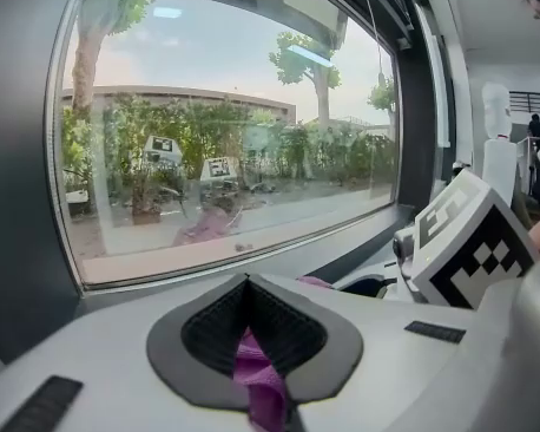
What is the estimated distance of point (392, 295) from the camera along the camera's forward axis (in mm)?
132

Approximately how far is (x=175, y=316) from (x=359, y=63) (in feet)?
2.02

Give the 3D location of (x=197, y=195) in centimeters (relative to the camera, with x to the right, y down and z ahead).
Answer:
(-9.9, -2.7, 23.0)

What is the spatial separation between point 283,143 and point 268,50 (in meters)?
0.17

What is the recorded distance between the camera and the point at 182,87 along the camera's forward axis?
0.18 m

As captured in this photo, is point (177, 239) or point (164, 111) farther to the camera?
point (177, 239)

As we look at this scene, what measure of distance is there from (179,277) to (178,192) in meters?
0.12

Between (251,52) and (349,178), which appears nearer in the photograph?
(251,52)

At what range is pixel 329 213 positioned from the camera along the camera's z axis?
1.331 ft

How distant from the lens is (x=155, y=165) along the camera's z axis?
18.7 cm

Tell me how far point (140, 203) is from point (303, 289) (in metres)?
0.21

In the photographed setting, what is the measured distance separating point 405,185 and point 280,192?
557 mm

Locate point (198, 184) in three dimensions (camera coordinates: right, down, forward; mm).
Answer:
(-97, -41, 227)

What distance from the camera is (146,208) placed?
7.69 inches

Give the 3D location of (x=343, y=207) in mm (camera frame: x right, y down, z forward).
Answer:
(184, -19, 437)

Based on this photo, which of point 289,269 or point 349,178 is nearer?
point 289,269

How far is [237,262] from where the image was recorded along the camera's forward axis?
27.0 cm

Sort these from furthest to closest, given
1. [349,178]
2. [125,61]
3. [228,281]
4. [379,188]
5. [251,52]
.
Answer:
1. [379,188]
2. [349,178]
3. [251,52]
4. [125,61]
5. [228,281]

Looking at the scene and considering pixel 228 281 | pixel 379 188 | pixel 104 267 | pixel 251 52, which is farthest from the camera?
pixel 379 188

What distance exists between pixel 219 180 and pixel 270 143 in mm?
104

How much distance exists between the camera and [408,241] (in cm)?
13.3

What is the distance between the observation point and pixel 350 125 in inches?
15.26

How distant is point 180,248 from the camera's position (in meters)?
0.23
